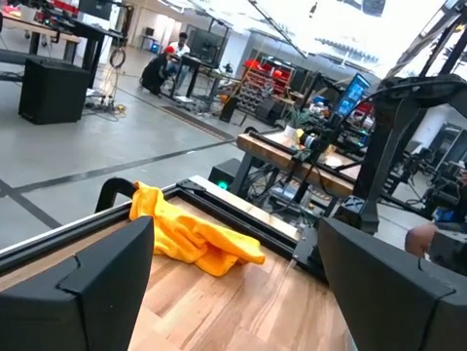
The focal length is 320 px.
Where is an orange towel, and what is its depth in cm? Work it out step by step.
Location: (191, 234)
Endpoints: (179, 260), (201, 218)
Apparent size = √((201 − 179)² + (260 − 218)²) = 47 px
True size ≈ 8.1 cm
Distance from the camera = focal length × true size / apparent size = 320 × 8.1 / 47 = 55.1 cm
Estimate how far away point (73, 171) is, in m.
2.493
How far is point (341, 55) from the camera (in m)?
4.615
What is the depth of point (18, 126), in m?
2.879
